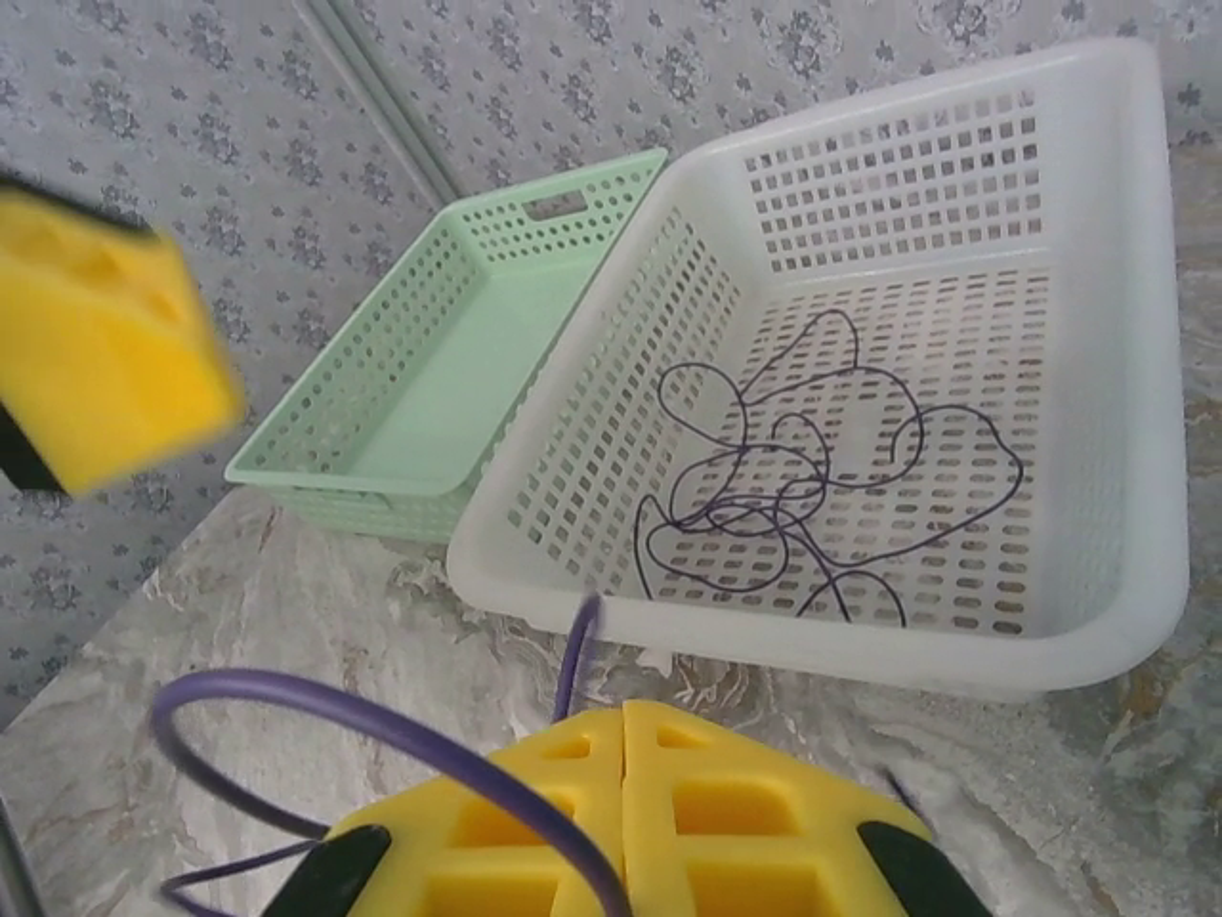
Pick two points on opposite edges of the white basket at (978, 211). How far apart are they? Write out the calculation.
True span ≈ 26.4 cm
Opposite edges: (530, 396), (1178, 362)
Span in the image = √((1178 − 530)² + (396 − 362)²) = 649 px
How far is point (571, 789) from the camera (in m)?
0.07
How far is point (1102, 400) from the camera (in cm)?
26.2
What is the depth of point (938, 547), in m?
0.34
